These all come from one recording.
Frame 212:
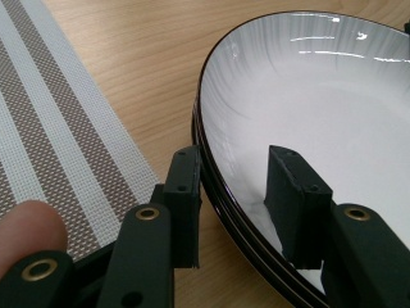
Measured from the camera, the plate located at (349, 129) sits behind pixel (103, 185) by 33 millimetres.
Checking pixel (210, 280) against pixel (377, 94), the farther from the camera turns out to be pixel (377, 94).
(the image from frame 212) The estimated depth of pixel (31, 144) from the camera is 140 millimetres.
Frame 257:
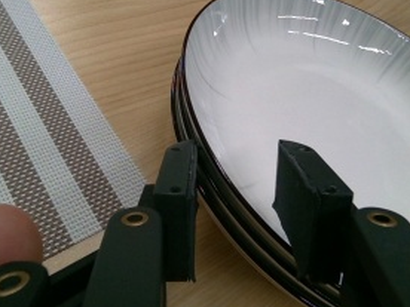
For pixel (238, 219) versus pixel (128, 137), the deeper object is pixel (128, 137).
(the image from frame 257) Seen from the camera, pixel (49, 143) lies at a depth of 137 millimetres.
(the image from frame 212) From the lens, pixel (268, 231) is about 100 millimetres away.
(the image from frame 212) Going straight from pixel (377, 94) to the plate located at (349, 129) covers 38 millimetres.
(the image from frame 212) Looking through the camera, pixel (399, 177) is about 155 millimetres away.
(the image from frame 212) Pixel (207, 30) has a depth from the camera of 228 millimetres.
